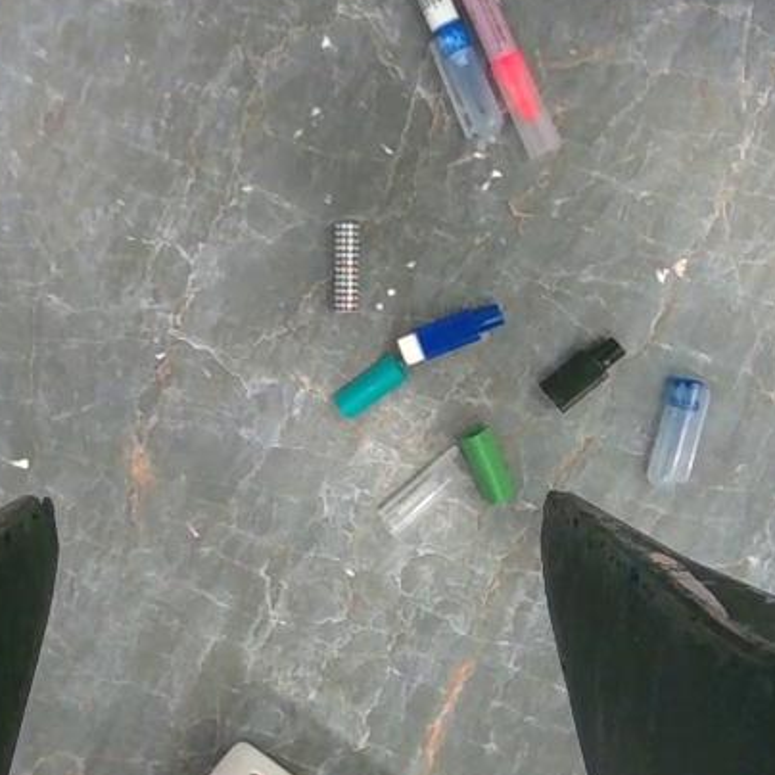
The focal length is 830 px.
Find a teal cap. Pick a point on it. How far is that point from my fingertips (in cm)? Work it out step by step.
Where the fingertips would meet: pixel (295, 511), depth ≈ 14.9 cm
Teal cap: pixel (380, 380), depth ≈ 33.4 cm
Ahead = object depth - fingertip depth = 33.4 - 14.9 = 18.5 cm
Right of the fingertips ≈ 3.2 cm
Down from the fingertips ≈ -2.9 cm
Straight-line distance = √(ahead² + right² + down²) = √(18.5² + 3.2² + (-2.9)²) = 19.0 cm
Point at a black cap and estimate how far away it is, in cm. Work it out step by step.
Pixel: (572, 380)
Edge pixels: (549, 398), (618, 344)
Span in pixels = √((618 - 549)² + (398 - 344)²) = 88 px
True span ≈ 3.3 cm
Distance = focal length × true span / span in pixels = 830 × 3.3 / 88 = 31.1 cm
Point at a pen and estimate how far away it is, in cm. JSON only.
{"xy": [511, 70], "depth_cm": 30.4}
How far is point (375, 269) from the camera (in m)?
0.337
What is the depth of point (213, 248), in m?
0.346
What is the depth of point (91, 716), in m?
0.398
